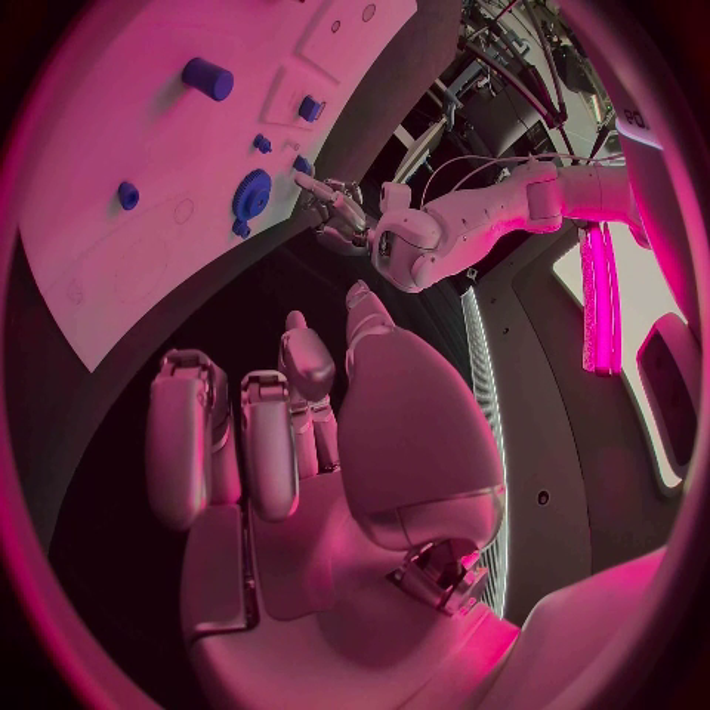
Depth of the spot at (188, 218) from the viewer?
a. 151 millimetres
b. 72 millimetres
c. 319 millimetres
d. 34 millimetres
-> a
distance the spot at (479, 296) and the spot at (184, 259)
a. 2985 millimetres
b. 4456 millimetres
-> a
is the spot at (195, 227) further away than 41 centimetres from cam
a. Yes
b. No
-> b
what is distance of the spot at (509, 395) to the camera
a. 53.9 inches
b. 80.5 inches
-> a
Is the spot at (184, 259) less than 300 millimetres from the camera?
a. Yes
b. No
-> a
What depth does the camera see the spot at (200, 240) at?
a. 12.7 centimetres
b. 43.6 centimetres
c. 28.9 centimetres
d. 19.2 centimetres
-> d
